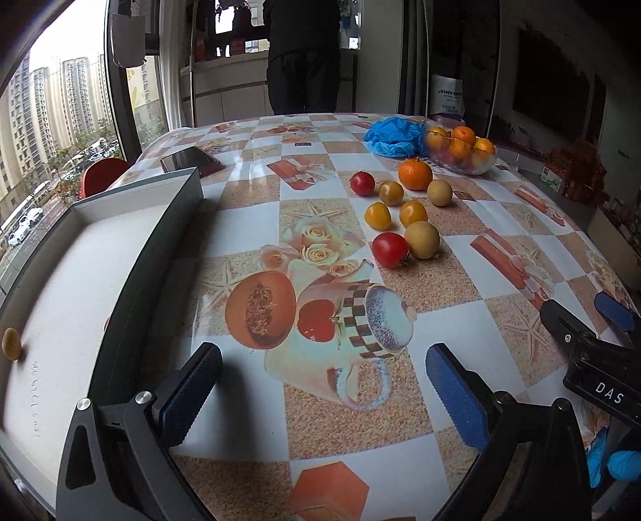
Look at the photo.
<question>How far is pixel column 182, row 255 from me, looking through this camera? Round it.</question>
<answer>The depth is 0.17 metres.</answer>
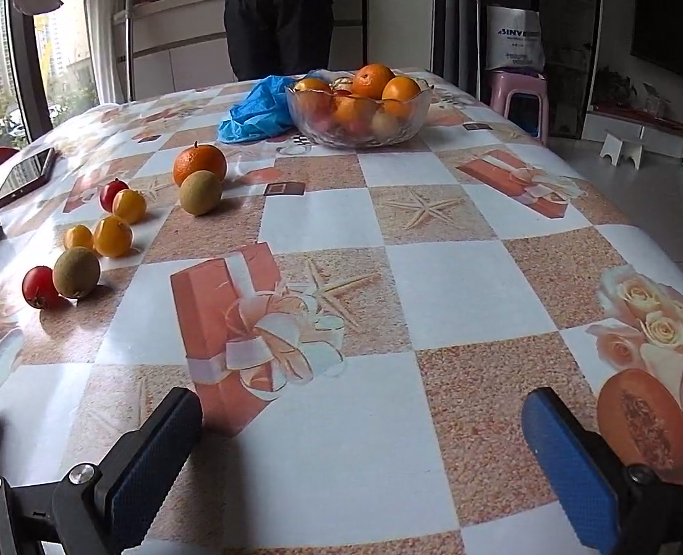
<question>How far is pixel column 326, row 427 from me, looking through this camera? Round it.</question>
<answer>The depth is 0.11 metres.</answer>
